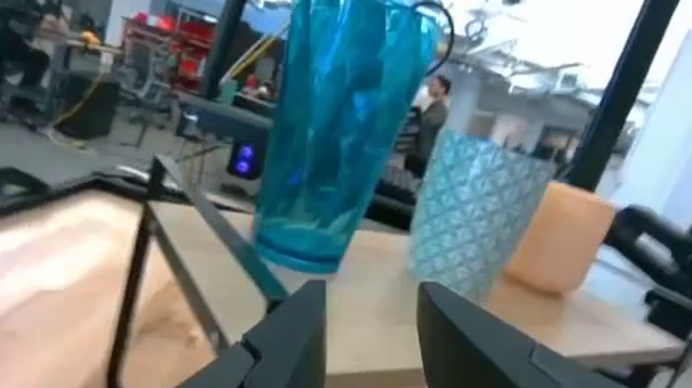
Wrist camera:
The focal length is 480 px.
[request] distance from camera to the spot at column 38, row 67?
[reply] 372.6 centimeters
[request] distance from camera to the tumbler at column 341, row 122?
[reply] 27.6 centimeters
[request] distance from camera to the spot at column 129, row 74?
[reply] 401.6 centimeters
[request] distance from camera to the spot at column 192, row 4?
[reply] 402.4 centimeters
[request] distance from camera to the spot at column 504, row 179?
[reply] 34.6 centimeters
